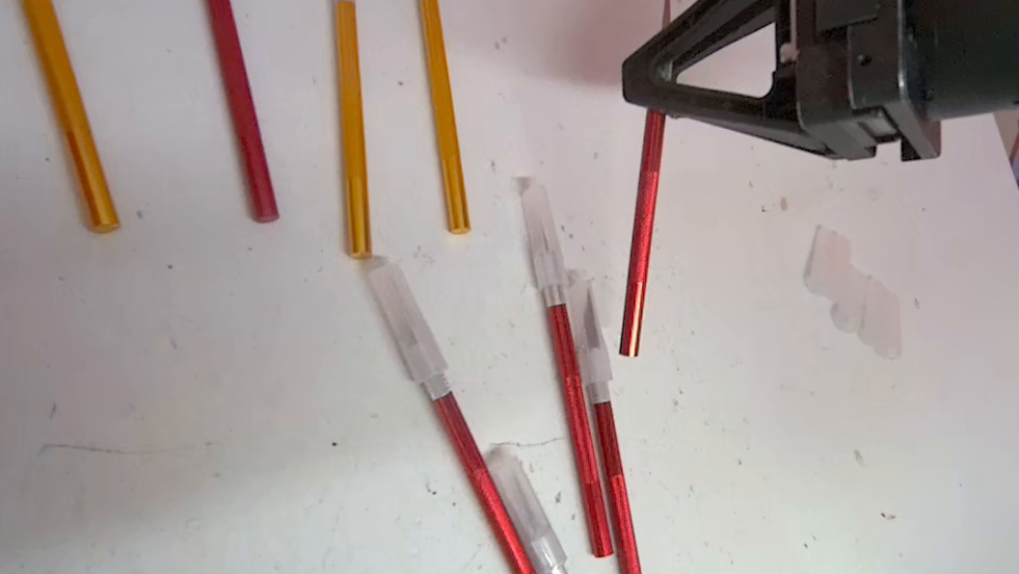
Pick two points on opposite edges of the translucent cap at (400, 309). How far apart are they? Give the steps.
Real size ≈ 5.0 cm
Endpoints: (378, 258), (439, 397)
Size in pixels = √((439 − 378)² + (397 − 258)²) = 152 px
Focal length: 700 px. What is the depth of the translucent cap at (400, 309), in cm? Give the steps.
Depth = focal length × real size ÷ size in pixels = 700 × 5.0 ÷ 152 = 23.0 cm
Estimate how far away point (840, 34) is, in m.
0.200
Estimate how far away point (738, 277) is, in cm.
35.4
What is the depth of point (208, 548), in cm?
20.0
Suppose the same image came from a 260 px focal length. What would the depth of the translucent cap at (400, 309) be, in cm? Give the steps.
Depth = focal length × real size ÷ size in pixels = 260 × 5.0 ÷ 152 = 8.6 cm
